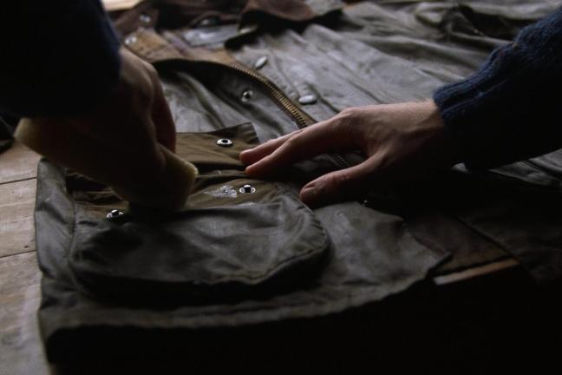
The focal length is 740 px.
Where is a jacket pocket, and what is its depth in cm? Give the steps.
Position in the image: (199, 235)
Edge pixels: (69, 251), (319, 222)
Size in the image = sqrt((319 - 69)^2 + (251 - 222)^2) = 252 px
True size: about 18.5 cm
Distance = focal length * true size / size in the image = 740 * 18.5 / 252 = 54.3 cm
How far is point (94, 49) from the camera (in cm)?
47.0
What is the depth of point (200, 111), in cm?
81.5
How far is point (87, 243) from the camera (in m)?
0.54
